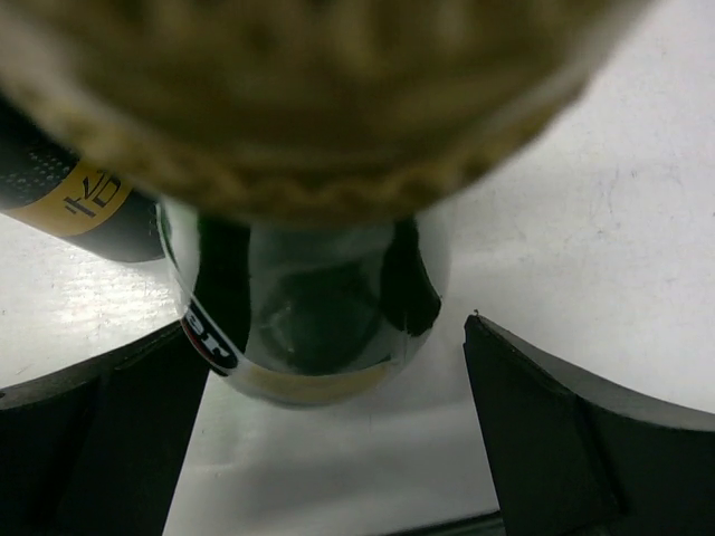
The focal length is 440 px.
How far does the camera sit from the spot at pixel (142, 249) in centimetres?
16.7 cm
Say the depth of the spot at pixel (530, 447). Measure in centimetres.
9.4 cm
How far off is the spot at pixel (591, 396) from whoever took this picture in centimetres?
7.9 cm
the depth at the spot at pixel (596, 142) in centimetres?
21.9 cm
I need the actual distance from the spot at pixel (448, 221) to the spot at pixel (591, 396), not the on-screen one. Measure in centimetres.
13.1 cm
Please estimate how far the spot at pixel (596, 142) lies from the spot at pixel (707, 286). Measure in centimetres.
8.8 cm
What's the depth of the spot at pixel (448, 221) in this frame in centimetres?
20.2 cm
